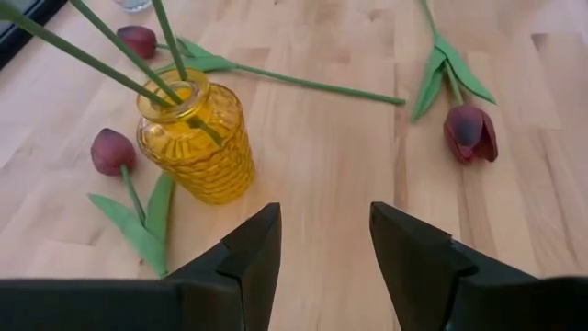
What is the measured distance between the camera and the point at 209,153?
18.8 centimetres

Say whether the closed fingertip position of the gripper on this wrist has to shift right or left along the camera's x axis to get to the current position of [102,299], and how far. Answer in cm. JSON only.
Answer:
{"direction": "left", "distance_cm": 3.3}

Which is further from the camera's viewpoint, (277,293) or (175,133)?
(277,293)

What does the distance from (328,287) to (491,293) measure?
171mm

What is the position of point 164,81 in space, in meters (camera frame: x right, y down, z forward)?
(-0.083, -0.055, 0.188)

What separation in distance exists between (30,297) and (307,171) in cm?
22.6

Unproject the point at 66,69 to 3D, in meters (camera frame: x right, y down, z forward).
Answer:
(-0.286, -0.123, 0.366)

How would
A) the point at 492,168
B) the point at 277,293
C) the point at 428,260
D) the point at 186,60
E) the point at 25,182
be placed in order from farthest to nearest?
1. the point at 186,60
2. the point at 25,182
3. the point at 492,168
4. the point at 277,293
5. the point at 428,260

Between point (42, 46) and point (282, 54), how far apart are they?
1.095 feet

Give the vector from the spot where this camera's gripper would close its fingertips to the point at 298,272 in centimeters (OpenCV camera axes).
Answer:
(-0.9, 5.6, 10.4)

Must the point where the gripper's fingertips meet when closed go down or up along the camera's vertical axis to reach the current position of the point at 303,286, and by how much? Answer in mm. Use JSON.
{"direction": "down", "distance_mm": 64}

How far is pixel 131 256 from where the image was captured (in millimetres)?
231

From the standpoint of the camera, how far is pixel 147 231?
0.227 m

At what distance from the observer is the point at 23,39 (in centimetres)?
40.6

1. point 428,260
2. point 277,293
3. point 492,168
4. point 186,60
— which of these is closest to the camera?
point 428,260

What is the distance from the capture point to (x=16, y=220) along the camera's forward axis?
0.849 ft

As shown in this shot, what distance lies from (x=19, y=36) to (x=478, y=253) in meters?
0.571

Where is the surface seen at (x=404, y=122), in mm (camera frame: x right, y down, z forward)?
(99, -42, 272)

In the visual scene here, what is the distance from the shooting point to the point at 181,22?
1.296ft

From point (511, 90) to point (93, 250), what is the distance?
0.395 metres

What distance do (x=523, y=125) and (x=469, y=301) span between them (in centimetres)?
27.2

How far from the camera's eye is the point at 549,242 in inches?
8.14

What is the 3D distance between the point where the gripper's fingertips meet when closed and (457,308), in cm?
5.7

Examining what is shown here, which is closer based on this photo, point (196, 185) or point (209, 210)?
point (196, 185)

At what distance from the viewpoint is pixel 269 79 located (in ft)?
1.054

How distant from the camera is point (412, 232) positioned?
0.078 m

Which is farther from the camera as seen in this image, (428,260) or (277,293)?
(277,293)
